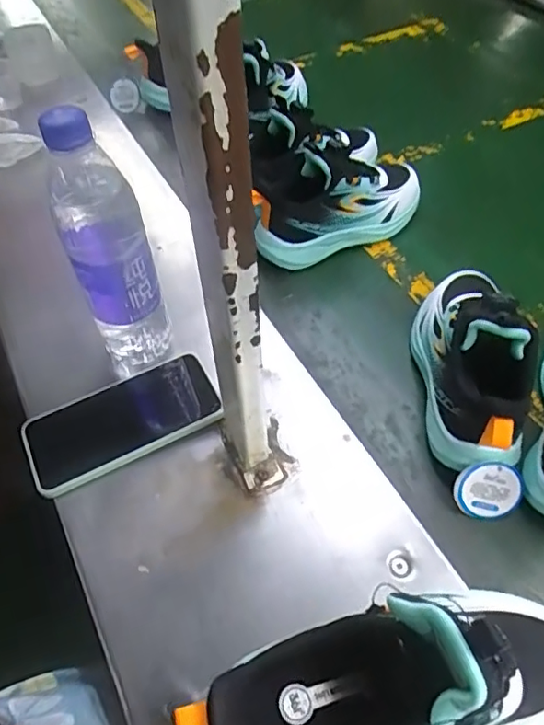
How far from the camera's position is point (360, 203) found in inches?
23.59

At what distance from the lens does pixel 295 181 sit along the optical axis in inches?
23.85

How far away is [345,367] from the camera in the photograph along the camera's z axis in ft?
1.77

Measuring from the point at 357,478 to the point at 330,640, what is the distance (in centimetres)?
15.5

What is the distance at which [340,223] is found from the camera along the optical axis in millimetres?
601

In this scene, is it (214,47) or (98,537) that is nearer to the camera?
(214,47)

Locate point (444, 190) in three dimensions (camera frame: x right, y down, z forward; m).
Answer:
(0.216, -0.215, 0.704)

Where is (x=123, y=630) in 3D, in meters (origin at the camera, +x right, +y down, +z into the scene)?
(-0.102, 0.185, 0.386)

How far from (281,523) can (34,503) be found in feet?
2.46

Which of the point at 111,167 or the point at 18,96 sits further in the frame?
the point at 18,96

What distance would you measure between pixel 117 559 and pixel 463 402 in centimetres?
28.6

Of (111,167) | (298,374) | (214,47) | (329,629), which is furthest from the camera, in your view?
(298,374)

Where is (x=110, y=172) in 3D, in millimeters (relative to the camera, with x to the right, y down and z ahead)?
(-118, -139, 410)

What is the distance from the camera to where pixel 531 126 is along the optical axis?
2.574 ft

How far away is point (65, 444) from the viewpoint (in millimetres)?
555

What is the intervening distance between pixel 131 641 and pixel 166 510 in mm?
92

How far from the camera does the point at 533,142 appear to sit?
30.09 inches

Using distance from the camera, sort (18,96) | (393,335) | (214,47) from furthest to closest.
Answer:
(18,96) > (393,335) > (214,47)

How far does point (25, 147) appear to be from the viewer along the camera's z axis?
0.71m

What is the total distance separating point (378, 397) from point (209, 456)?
168 millimetres

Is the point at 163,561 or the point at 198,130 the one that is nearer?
the point at 198,130

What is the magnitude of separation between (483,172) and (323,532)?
544 mm

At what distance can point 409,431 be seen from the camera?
0.49 meters
